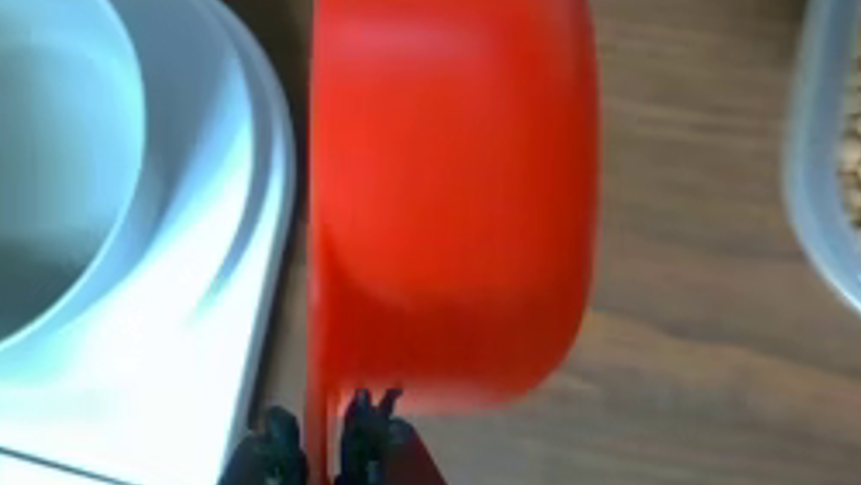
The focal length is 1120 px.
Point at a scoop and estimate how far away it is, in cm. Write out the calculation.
Location: (456, 46)
Endpoints: (312, 174), (595, 180)
Span in the image = sqrt((595 - 312)^2 + (180 - 174)^2) = 283 px
Actual span ≈ 2.7 cm
Distance = focal length * actual span / span in the image = 1120 * 2.7 / 283 = 10.7 cm
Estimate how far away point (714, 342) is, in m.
0.316
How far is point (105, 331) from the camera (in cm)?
32.3
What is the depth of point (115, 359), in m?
0.324
